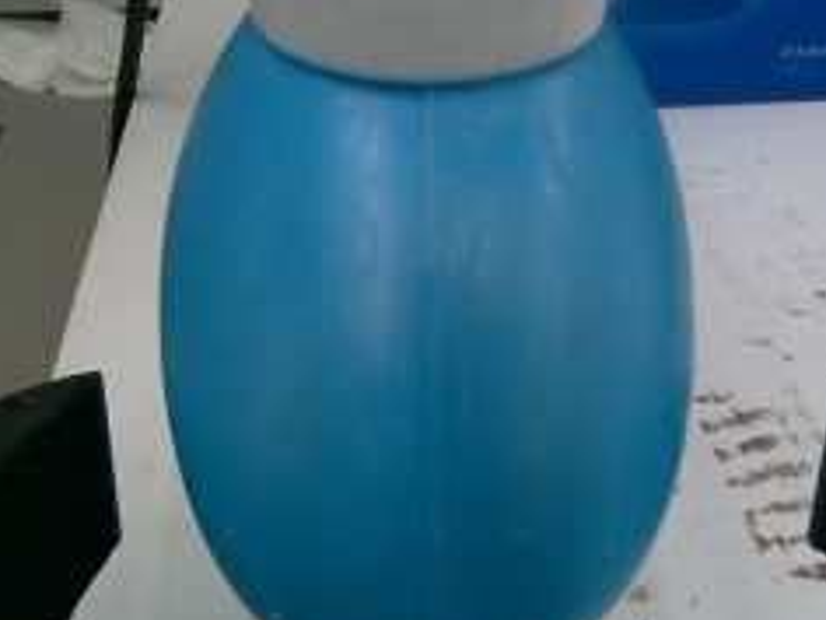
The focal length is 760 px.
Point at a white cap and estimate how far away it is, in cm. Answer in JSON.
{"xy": [425, 12], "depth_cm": 5.5}
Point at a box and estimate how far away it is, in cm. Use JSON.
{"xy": [761, 19], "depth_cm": 36.0}
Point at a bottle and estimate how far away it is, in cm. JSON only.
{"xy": [425, 271], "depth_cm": 6.2}
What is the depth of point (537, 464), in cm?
6.8
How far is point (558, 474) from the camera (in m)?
0.07
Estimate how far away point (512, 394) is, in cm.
6.5
